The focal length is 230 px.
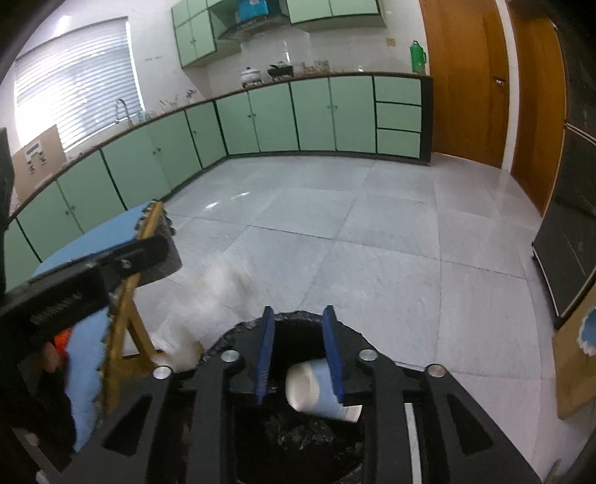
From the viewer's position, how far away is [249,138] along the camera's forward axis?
2.157 m

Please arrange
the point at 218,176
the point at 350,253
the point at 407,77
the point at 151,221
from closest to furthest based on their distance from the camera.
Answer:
1. the point at 151,221
2. the point at 350,253
3. the point at 407,77
4. the point at 218,176

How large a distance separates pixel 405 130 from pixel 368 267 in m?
1.327

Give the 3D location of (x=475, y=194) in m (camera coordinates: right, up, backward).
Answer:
(1.229, 0.406, -1.204)

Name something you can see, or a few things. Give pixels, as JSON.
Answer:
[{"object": "wooden leg", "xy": [126, 328]}, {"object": "paper cup", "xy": [317, 391]}, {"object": "bin", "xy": [298, 317]}]

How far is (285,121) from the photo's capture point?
188.4 cm

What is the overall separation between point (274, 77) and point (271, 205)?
153.0 cm

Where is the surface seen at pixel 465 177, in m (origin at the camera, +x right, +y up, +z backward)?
(1.344, 0.617, -1.415)

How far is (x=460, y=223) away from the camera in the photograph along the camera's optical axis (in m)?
1.000

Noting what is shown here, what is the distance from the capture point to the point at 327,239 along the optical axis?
1045mm

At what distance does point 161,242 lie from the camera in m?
0.129

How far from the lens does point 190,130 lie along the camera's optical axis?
1841mm

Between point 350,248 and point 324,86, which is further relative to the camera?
point 324,86

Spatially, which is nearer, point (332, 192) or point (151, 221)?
point (151, 221)

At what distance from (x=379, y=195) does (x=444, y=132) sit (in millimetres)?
1339

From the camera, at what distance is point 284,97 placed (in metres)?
1.712

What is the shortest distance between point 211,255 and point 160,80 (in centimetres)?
238.0

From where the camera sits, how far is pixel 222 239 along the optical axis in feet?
3.859
